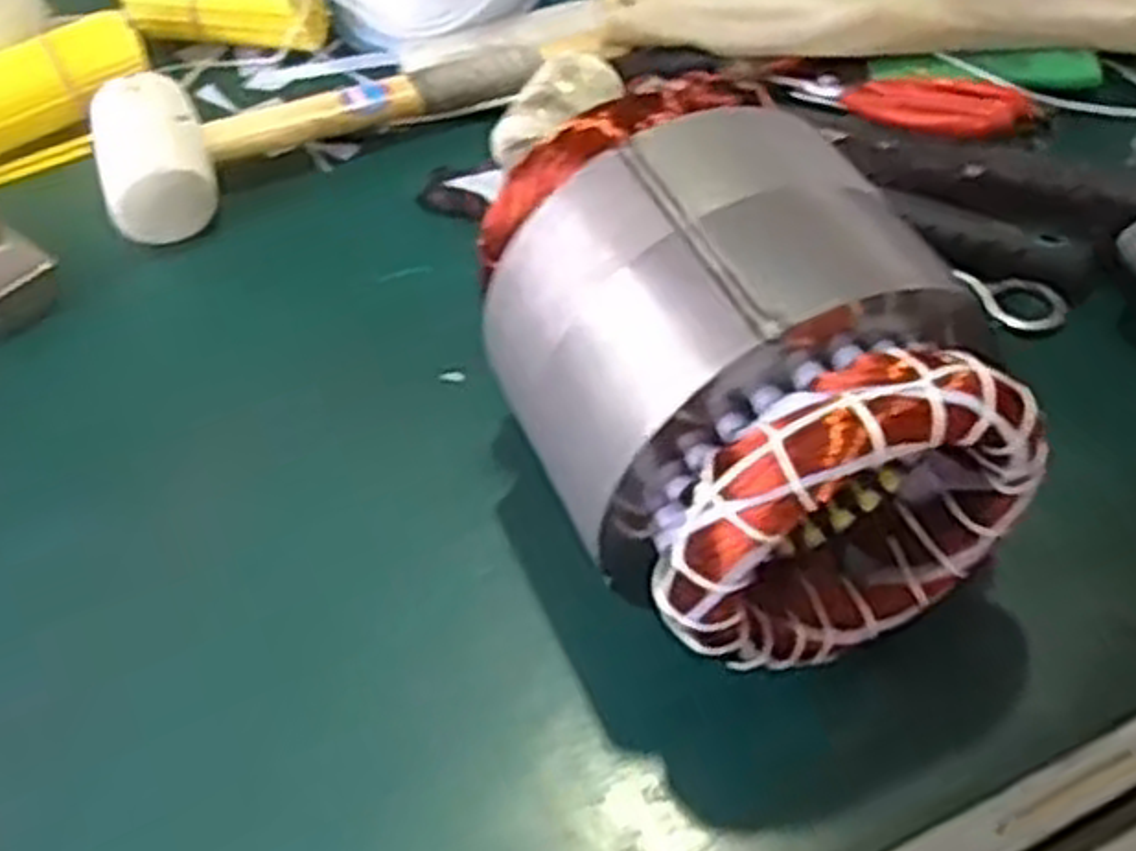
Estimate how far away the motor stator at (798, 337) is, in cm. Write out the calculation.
Edges: (572, 118), (907, 623)
True size ≈ 22.1 cm
Size in pixels = √((907 − 572)² + (623 − 118)²) = 606 px
Focal length ≈ 1220 px
Distance from the camera = focal length × true size ÷ size in pixels = 1220 × 22.1 ÷ 606 = 44.5 cm
